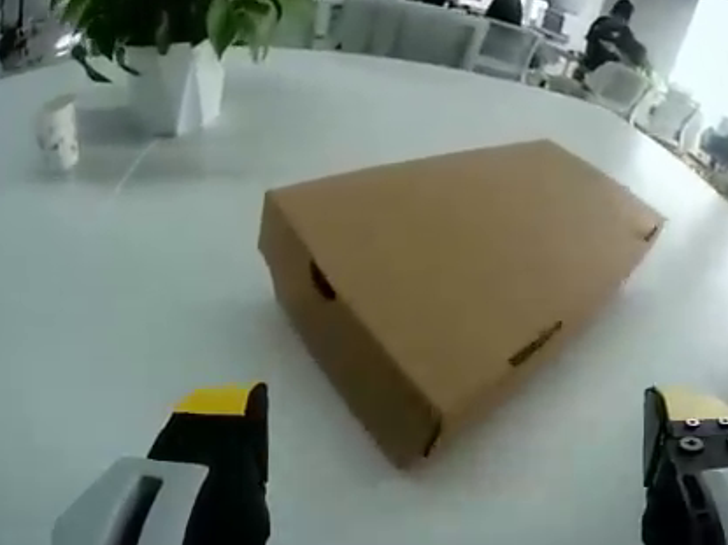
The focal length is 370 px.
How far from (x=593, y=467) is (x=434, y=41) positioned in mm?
1128

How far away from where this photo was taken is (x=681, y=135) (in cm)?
230.5

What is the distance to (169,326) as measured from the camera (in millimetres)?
236

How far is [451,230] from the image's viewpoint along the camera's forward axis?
0.198 meters

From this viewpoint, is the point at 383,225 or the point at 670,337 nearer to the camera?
the point at 383,225

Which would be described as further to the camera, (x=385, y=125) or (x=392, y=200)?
(x=385, y=125)

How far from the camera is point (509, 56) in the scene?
2.199 m

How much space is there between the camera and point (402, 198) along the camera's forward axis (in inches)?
8.41

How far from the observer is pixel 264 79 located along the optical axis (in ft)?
2.056

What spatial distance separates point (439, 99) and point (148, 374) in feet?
2.208

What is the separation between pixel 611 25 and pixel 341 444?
3.238 meters

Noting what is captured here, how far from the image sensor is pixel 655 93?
7.435 feet

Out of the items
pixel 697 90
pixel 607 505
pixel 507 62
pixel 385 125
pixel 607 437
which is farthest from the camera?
pixel 697 90

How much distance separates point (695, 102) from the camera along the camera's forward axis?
2040 mm

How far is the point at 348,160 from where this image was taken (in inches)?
16.82

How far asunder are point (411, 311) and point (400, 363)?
0.087 feet

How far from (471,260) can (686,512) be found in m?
0.152

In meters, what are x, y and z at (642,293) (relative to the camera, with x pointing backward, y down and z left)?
(-0.308, 0.029, -0.285)

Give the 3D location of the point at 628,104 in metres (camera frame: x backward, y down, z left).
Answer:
(-2.030, -1.244, -1.913)

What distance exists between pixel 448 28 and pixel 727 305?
1020 millimetres

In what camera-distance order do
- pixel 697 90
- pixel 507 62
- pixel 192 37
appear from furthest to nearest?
pixel 697 90
pixel 507 62
pixel 192 37

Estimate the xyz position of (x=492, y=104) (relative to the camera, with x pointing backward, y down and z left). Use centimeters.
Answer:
(-69.3, -35.6, -25.9)

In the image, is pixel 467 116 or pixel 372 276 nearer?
pixel 372 276
